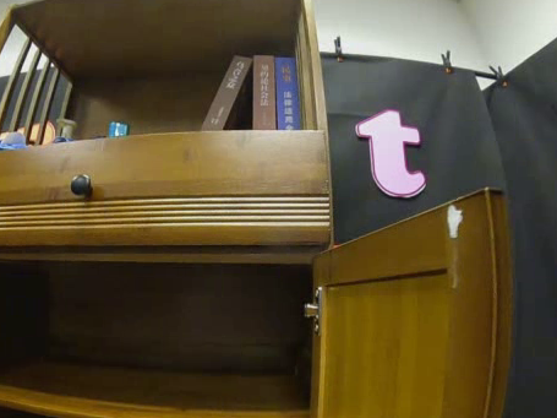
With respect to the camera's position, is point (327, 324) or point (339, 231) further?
point (339, 231)

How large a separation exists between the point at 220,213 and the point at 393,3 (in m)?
2.337

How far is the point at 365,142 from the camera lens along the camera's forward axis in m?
1.140

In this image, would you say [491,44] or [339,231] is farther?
[491,44]

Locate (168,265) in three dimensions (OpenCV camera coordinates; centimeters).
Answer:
(-24.2, 13.8, 82.6)

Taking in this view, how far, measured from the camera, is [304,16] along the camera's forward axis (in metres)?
0.621

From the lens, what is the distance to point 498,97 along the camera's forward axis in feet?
4.040

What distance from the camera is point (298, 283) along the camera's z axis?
2.710 ft

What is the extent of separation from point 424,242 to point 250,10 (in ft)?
2.459

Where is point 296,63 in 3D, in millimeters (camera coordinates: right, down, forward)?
(43, -346, 767)

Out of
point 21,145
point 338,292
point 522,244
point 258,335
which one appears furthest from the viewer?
point 522,244

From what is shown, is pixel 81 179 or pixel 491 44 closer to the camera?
pixel 81 179

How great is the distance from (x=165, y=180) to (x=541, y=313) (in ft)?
3.463

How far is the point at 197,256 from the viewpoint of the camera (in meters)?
0.445

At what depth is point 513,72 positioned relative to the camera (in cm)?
115.8

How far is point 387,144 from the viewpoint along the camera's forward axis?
1130 mm

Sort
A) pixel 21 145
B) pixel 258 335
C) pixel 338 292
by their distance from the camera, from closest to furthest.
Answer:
pixel 338 292
pixel 21 145
pixel 258 335

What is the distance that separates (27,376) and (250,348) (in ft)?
1.532

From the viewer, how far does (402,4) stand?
2072mm

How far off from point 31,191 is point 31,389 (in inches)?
14.27

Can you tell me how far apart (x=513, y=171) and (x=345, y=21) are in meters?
1.386

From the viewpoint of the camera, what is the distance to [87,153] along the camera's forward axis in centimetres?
46.8

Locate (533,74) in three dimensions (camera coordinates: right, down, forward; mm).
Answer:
(864, -547, 1053)
